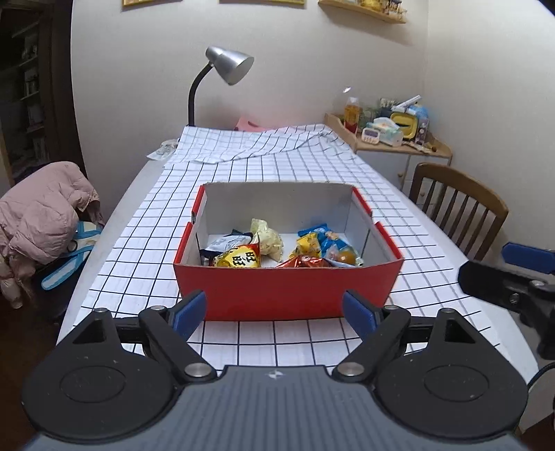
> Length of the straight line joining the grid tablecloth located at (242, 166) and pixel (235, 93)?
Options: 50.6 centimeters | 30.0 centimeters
50.6 centimeters
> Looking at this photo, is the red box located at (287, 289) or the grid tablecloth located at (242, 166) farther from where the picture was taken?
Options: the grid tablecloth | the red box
the grid tablecloth
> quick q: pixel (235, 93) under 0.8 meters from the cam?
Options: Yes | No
No
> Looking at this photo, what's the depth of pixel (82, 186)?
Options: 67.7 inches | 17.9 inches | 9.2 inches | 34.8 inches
34.8 inches
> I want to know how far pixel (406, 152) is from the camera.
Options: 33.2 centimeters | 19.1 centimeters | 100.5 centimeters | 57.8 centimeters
100.5 centimeters
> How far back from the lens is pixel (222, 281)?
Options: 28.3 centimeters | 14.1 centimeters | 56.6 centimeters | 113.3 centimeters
28.3 centimeters
